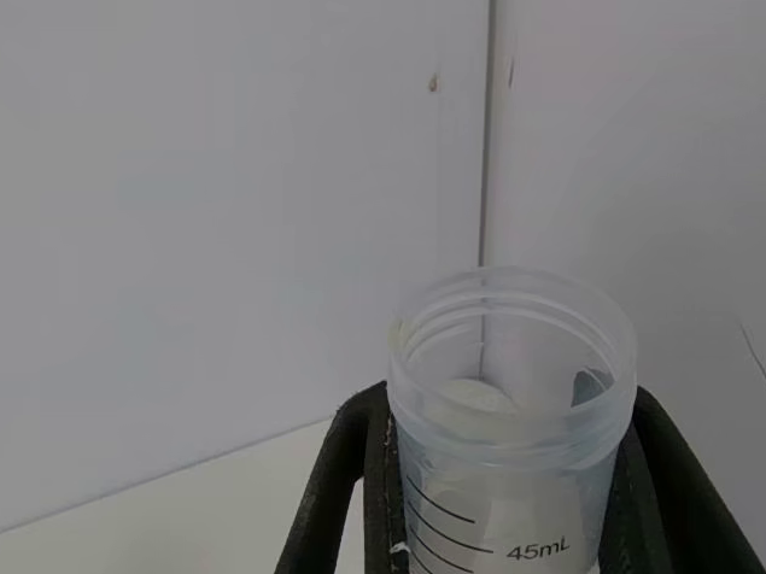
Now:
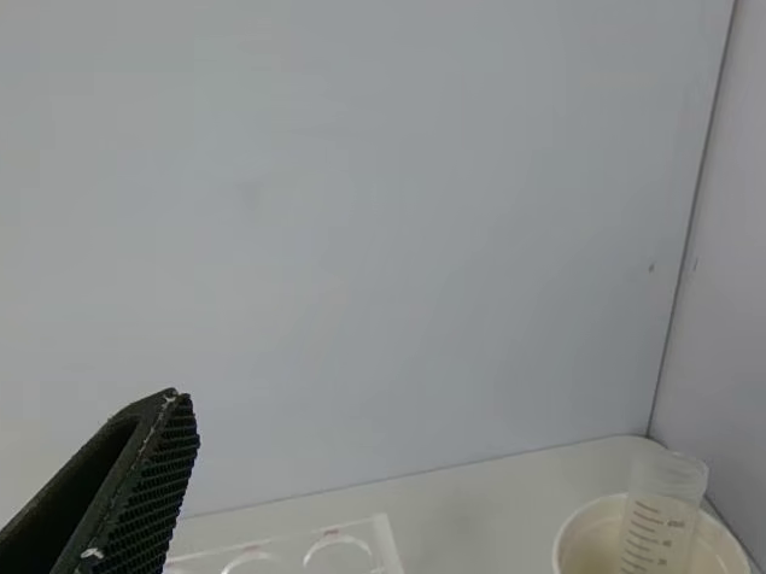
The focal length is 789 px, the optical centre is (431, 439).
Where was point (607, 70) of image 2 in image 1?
out of view
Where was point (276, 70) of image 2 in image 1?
out of view
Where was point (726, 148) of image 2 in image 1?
out of view
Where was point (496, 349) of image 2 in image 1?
[167, 274]
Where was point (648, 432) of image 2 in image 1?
[476, 374]
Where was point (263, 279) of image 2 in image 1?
out of view
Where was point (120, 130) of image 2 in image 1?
out of view
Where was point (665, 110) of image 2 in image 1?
out of view
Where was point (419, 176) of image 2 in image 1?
out of view
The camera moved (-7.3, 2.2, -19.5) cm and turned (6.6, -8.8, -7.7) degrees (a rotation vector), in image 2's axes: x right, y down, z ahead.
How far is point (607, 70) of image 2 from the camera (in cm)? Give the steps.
In image 1: out of view, so can't triangulate
Estimated depth ≈ 36.0 cm
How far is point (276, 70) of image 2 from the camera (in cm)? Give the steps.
In image 1: out of view, so can't triangulate
Estimated depth ≈ 32.4 cm
